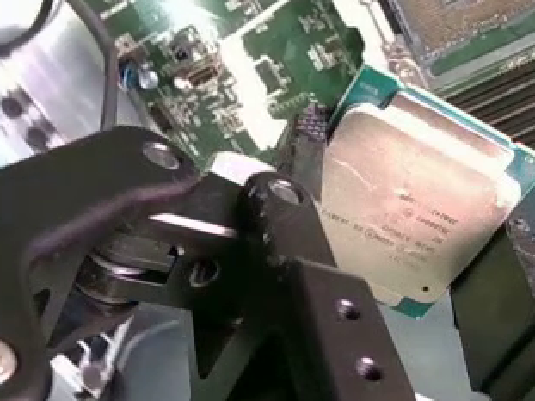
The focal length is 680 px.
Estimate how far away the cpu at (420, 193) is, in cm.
15.6
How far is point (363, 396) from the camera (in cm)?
7.6
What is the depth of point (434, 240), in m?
0.155
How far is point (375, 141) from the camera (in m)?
0.141
